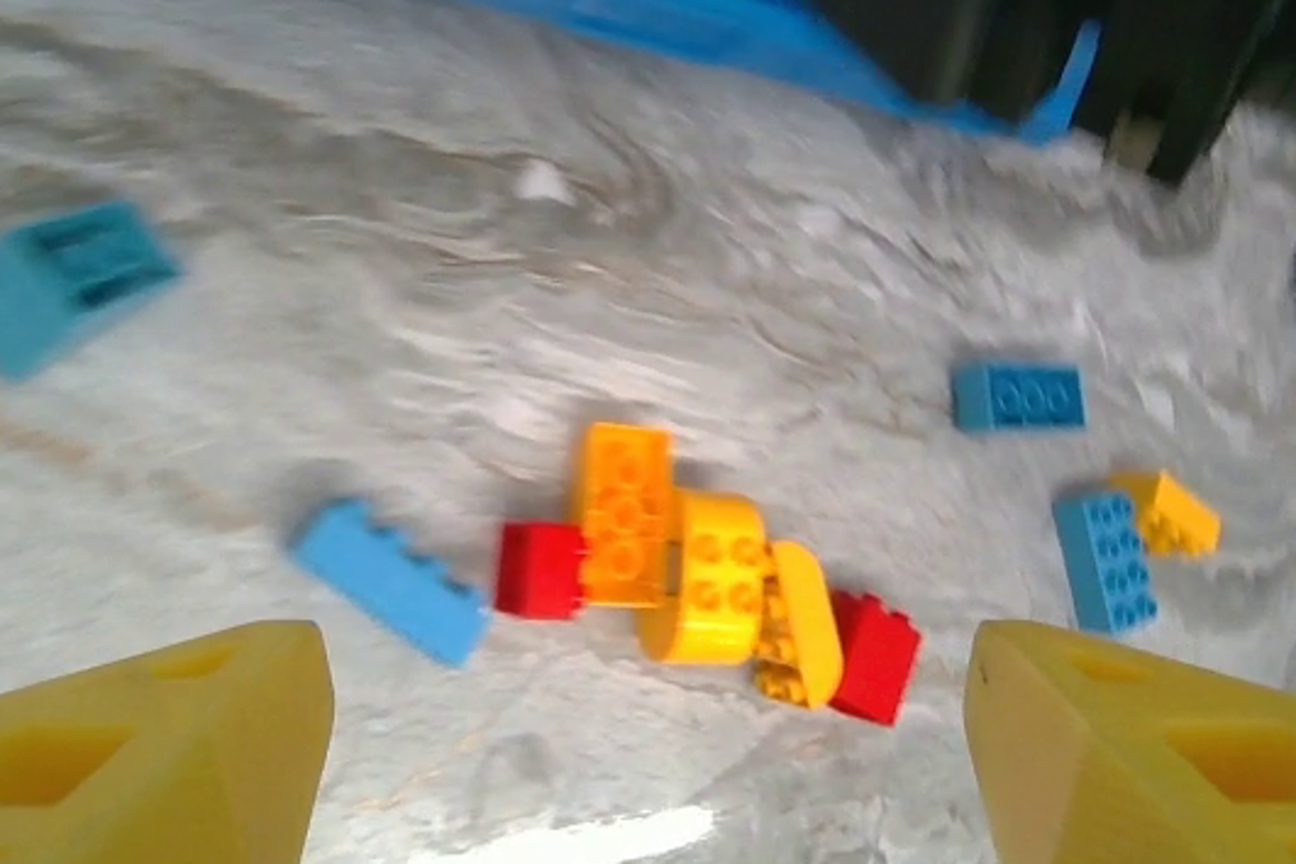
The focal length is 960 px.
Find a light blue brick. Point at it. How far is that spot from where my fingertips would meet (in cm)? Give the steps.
Where the fingertips would meet: pixel (647, 674), depth ≈ 9.3 cm
Light blue brick: pixel (1101, 545), depth ≈ 45.0 cm
Forward = object depth − fingertip depth = 45.0 − 9.3 = 35.7 cm
Right of the fingertips ≈ 22.0 cm
Down from the fingertips ≈ 7.4 cm
Distance = √(forward² + right² + down²) = √(35.7² + 22.0² + 7.4²) = 42.6 cm
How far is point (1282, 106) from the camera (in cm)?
14.4
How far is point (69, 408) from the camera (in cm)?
29.3
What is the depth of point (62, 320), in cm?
26.5
